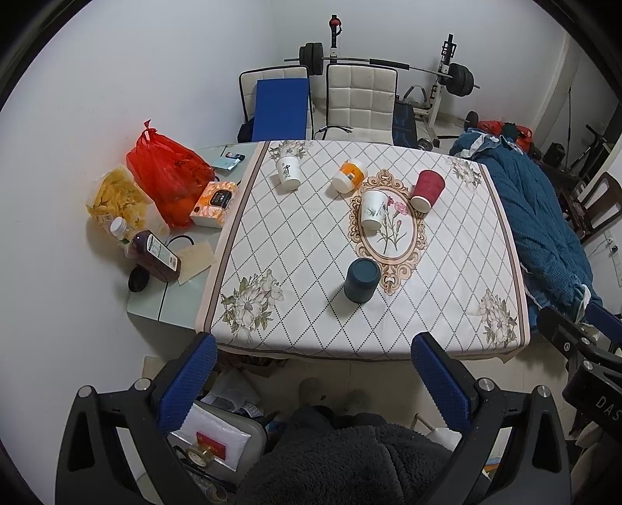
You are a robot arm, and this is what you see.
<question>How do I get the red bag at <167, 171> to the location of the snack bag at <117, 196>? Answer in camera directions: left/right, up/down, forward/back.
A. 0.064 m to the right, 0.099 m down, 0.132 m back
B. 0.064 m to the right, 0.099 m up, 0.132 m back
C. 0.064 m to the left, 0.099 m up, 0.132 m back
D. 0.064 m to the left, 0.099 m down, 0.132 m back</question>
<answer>D</answer>
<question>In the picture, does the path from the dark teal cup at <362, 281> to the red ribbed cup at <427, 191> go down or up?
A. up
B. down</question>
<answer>A</answer>
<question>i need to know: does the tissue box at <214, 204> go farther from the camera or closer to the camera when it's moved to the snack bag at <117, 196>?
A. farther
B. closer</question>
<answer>B</answer>
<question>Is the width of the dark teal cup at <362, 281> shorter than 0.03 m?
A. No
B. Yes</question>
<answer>A</answer>
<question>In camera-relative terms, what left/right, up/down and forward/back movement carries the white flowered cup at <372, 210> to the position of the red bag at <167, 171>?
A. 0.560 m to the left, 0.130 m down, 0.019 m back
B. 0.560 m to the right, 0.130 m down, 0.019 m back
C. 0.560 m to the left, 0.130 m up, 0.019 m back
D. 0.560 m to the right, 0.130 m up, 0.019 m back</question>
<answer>C</answer>
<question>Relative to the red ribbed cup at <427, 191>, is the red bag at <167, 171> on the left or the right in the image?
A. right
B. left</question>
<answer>B</answer>
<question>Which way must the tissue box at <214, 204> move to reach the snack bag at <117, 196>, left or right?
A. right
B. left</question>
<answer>B</answer>
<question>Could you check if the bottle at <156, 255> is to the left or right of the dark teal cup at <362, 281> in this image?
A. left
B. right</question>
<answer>A</answer>
